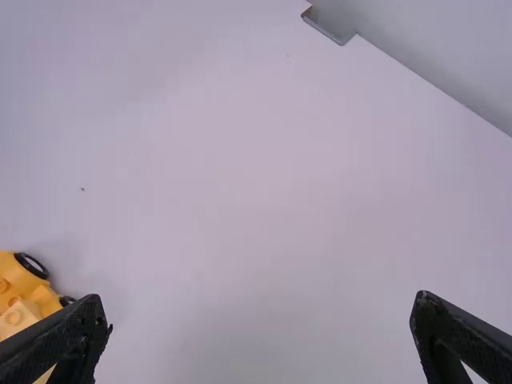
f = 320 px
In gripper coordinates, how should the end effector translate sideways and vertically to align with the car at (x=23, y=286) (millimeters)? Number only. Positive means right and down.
(-163, 78)
